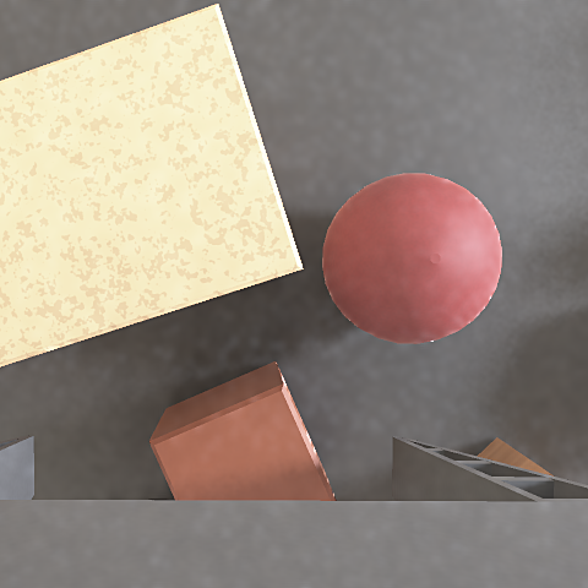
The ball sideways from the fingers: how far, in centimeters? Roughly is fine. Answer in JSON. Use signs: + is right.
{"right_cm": 4}

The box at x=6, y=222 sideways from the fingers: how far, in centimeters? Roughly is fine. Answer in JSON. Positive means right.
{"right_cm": -4}

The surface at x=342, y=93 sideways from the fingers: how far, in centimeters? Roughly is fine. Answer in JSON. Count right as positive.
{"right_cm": 3}

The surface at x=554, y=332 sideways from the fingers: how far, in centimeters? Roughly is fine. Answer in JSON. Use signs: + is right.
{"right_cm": 9}

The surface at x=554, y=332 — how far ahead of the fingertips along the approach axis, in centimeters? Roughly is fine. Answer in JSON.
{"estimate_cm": 2}

